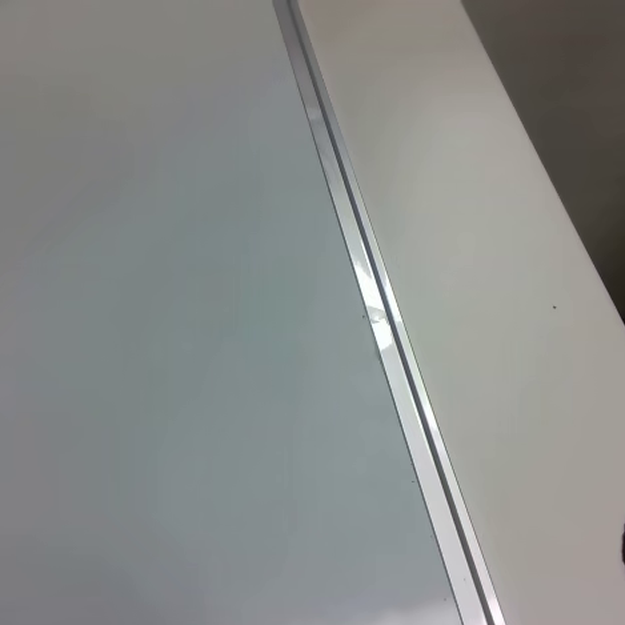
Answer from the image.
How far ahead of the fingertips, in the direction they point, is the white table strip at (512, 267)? 0.337 metres.
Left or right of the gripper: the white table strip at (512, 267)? Right.
